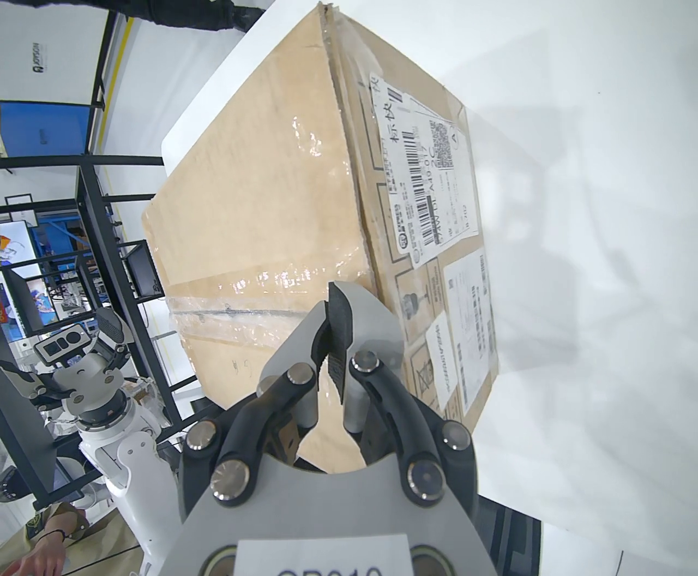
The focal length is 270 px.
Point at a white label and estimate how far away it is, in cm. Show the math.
Location: (372, 555)
Edges: (236, 555), (410, 555)
Apparent span = 410 - 236 = 174 px
Physical span ≈ 3.1 cm
Depth = focal length × physical span / apparent span = 270 × 3.1 / 174 = 4.8 cm
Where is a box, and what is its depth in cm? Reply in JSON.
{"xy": [335, 167], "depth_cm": 10.4}
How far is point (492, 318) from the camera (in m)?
0.229
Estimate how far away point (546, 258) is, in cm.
19.5
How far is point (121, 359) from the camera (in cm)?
34.0
